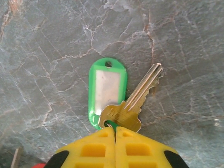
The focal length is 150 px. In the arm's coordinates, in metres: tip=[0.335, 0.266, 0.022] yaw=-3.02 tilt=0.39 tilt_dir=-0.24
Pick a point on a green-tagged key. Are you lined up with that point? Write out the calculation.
Green-tagged key: pixel (130, 108)
Going straight down, the gripper lands at: (119, 129)
Gap right in the image ≈ 0.007 m
Gap up in the image ≈ 0.017 m
Image right, in the arm's axes = (cos(yaw), sin(yaw)) = (cos(-3.02), sin(-3.02)) = (-0.993, -0.121)
Image up, in the arm's axes = (-sin(yaw), cos(yaw)) = (0.121, -0.993)
Move = gap right · image right + gap up · image up = 0.007 · (-0.993, -0.121) + 0.017 · (0.121, -0.993) = (-0.005, -0.018) m
Target = tip + move = (0.335, 0.266) + (-0.005, -0.018) = (0.330, 0.248) m
Length of the move = √((-0.005)² + (-0.018)²) = 0.019 m
Lined up (within 0.02 m)? 0.019 < 0.02, so yes
